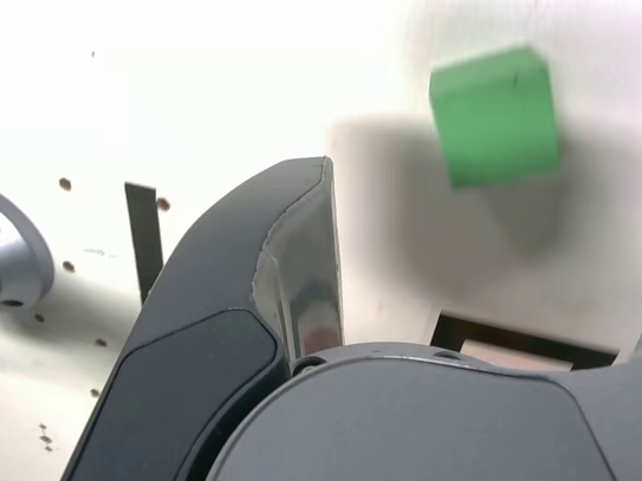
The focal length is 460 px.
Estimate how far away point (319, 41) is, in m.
0.203
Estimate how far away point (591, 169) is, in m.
0.204
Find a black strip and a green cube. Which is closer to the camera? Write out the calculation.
Black strip: pixel (141, 238), depth ≈ 28.3 cm
Green cube: pixel (498, 115), depth ≈ 16.3 cm
Depths: 16.3 < 28.3
Answer: green cube
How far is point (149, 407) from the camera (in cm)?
6.3
